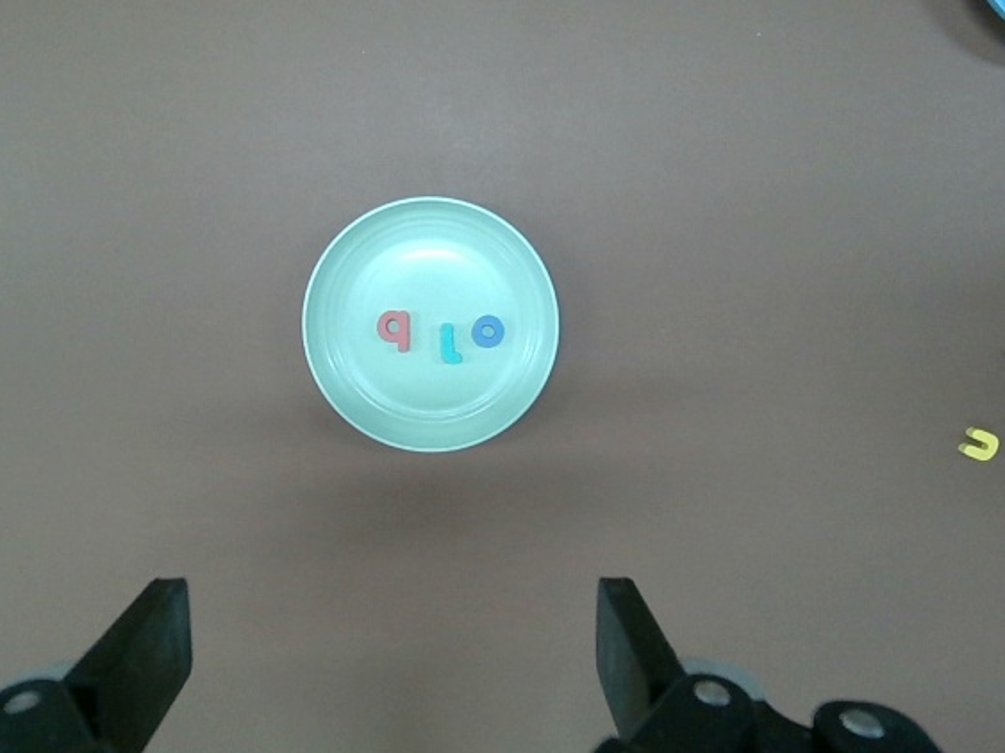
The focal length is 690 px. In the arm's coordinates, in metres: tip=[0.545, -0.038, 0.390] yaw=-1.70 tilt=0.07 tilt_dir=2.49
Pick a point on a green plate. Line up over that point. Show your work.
Green plate: at (431, 323)
Where the gripper would land: (444, 337)
Gap right in the image: about -0.010 m
Gap up in the image: about 0.011 m
Image right, in the arm's axes = (cos(yaw), sin(yaw)) = (cos(-1.70), sin(-1.70)) = (-0.129, -0.992)
Image up, in the arm's axes = (-sin(yaw), cos(yaw)) = (0.992, -0.129)
Move = gap right * image right + gap up * image up = -0.010 * (-0.129, -0.992) + 0.011 * (0.992, -0.129) = (0.012, 0.009) m
Target = tip + move = (0.545, -0.038) + (0.012, 0.009) = (0.557, -0.029) m
Length of the move = sqrt(0.012^2 + 0.009^2) = 0.015 m
Lined up to begin with (within 0.02 m)? 0.015 < 0.02, so yes
